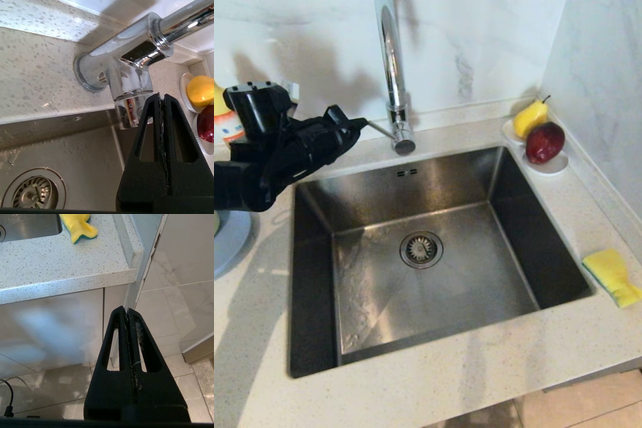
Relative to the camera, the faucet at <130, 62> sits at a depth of 20.8 cm.
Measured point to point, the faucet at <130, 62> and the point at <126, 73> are 1.1 cm apart.
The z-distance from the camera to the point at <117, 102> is 21.2 cm.
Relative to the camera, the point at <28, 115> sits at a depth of 20.0 cm.
